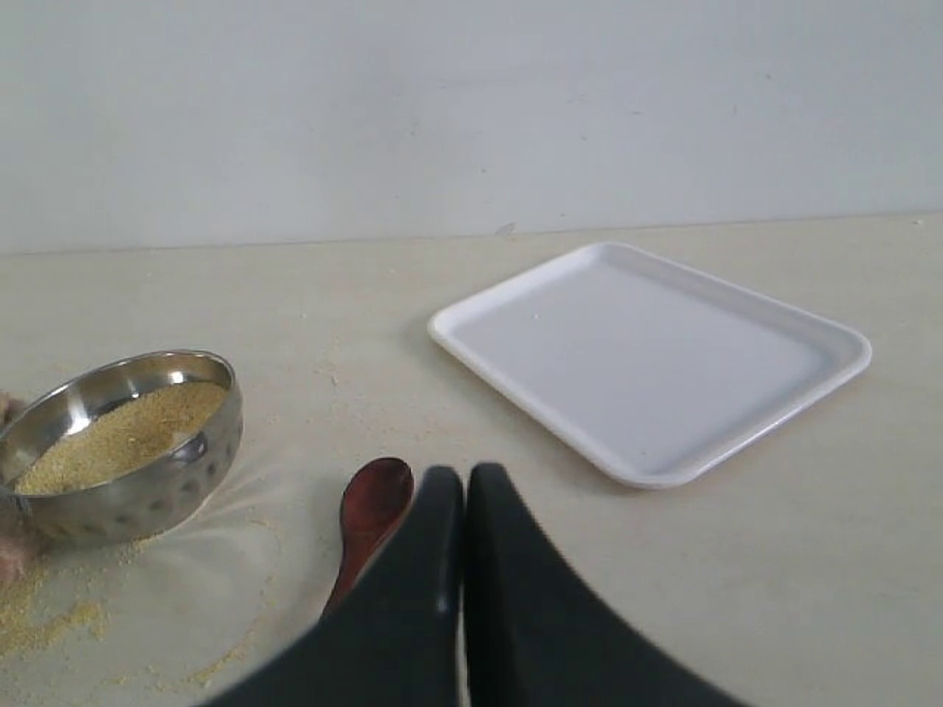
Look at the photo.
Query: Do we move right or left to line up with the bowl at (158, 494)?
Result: left
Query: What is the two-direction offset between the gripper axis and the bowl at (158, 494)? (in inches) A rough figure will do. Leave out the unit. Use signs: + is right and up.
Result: -6, -6
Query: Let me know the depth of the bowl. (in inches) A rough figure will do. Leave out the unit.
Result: 15
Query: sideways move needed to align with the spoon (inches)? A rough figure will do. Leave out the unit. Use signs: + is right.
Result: -2
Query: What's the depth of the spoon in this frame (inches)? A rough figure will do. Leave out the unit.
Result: 16
